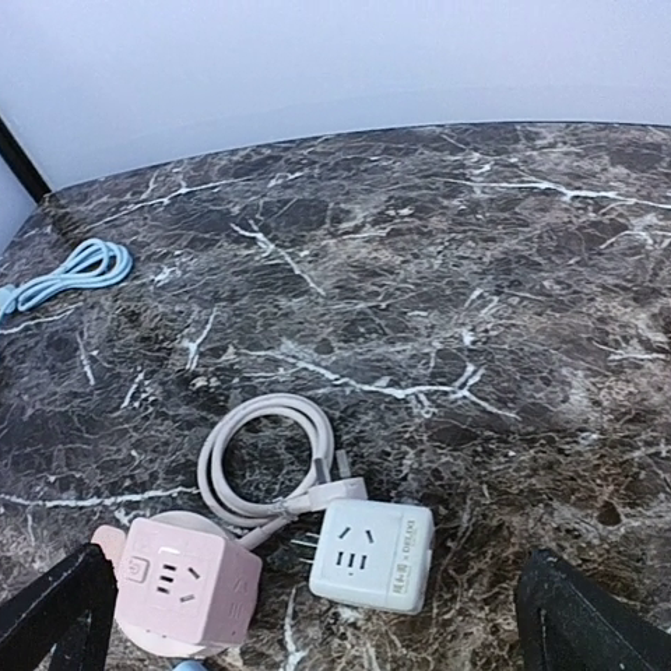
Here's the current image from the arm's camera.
Would 'it's to the right of the pink socket at pixel (x=182, y=589)' be a correct hint for locating the white adapter at pixel (x=371, y=558) in this photo? Format: JSON
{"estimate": "yes"}
To push the pink socket at pixel (x=182, y=589) away from the white adapter at pixel (x=371, y=558), should I put my hand on the left or right side of the pink socket at pixel (x=182, y=589), as seen from the camera? Format: JSON
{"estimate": "right"}
